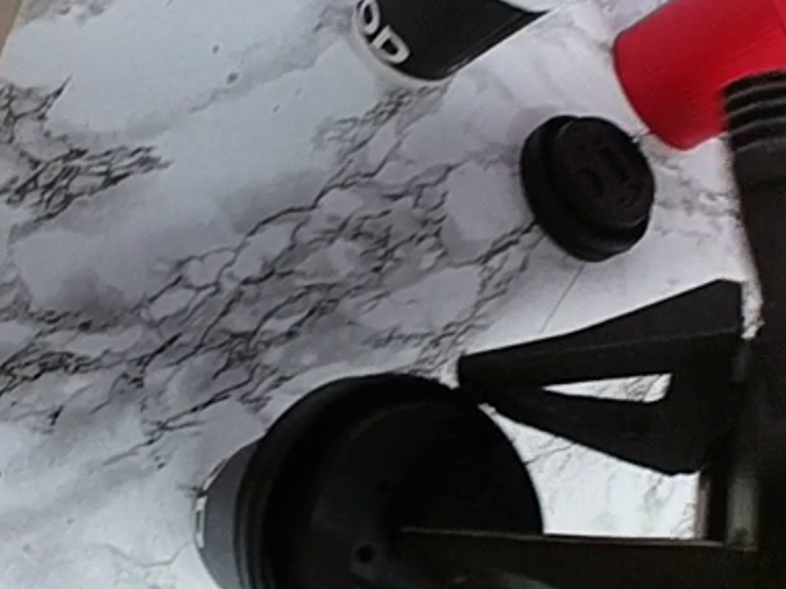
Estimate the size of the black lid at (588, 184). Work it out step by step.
True span ≈ 8.5 cm
Endpoints: (562, 117), (616, 253)
Span in pixels = sqrt((616 - 562)^2 + (253 - 117)^2) = 146 px
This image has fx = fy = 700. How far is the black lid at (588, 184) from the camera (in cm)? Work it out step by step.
Distance from the camera = focal length * true span / span in pixels = 700 * 8.5 / 146 = 40.8 cm
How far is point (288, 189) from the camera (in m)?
0.308
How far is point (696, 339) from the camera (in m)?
0.158
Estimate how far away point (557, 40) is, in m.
0.451
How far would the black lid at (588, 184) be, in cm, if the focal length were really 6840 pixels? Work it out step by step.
Distance from the camera = focal length * true span / span in pixels = 6840 * 8.5 / 146 = 398.2 cm
